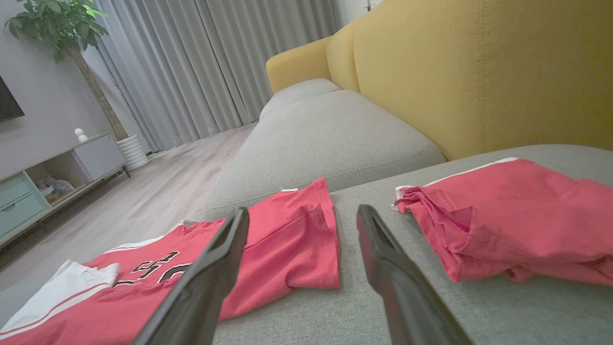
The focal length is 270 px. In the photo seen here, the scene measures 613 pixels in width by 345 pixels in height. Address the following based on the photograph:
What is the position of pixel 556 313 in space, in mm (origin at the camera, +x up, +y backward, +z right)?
(-89, -159, 158)

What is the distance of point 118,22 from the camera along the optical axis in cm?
321.2

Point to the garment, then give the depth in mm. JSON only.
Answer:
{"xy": [277, 248], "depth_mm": 256}

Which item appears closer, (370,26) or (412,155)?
(412,155)

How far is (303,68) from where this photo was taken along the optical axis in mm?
2648

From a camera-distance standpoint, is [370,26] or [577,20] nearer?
[577,20]

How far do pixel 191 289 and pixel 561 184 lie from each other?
314mm

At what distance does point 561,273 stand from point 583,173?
0.683 ft

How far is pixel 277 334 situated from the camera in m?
0.193

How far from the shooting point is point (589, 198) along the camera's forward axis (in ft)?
0.693

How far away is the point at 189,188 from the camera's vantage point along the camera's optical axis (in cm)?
185.2

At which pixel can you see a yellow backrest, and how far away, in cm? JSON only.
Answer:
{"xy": [494, 62], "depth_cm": 44.9}

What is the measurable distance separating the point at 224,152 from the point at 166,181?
1.877 ft

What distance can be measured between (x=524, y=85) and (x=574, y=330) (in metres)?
0.432

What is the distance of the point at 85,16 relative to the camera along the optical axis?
8.392 ft

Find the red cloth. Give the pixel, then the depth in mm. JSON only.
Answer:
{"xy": [528, 220], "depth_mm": 193}

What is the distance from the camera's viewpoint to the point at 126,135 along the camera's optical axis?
3046 millimetres

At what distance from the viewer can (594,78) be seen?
440mm

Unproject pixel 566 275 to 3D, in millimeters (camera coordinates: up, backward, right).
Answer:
(-65, -162, 165)

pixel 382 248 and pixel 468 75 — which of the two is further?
pixel 468 75
